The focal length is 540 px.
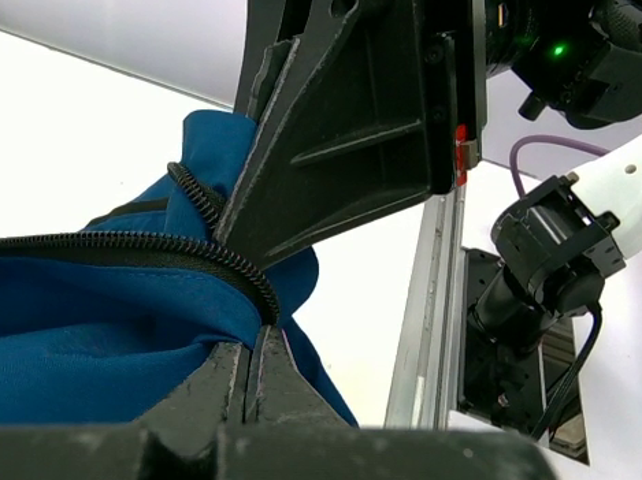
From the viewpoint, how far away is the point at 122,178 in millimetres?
528

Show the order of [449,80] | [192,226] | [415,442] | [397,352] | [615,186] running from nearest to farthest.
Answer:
1. [415,442]
2. [192,226]
3. [449,80]
4. [615,186]
5. [397,352]

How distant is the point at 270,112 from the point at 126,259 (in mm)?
56

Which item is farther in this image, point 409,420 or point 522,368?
point 522,368

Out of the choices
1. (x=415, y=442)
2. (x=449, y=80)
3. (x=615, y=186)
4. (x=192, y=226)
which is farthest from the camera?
(x=615, y=186)

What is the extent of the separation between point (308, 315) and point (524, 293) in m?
0.18

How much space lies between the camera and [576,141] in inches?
27.00

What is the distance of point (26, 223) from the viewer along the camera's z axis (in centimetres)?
45.1

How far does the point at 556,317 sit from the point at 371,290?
0.16 meters

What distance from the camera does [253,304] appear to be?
140 millimetres

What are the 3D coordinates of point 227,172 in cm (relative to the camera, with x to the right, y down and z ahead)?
(-2.7, -1.9, 15.3)

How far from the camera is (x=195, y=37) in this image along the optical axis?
69.0 centimetres

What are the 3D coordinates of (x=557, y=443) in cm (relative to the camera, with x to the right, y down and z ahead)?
(19.5, 16.8, 44.6)

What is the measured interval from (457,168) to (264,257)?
7.4 centimetres

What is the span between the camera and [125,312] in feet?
0.47

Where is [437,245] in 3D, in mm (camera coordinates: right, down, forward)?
(124, 7, 592)

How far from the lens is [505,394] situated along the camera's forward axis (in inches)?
17.89

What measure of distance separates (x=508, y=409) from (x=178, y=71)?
1.878 ft

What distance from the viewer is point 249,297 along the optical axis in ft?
0.46

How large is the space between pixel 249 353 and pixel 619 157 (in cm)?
37.5

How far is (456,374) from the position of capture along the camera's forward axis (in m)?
0.46

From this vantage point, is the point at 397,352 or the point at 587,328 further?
the point at 587,328

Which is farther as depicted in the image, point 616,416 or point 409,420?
point 616,416
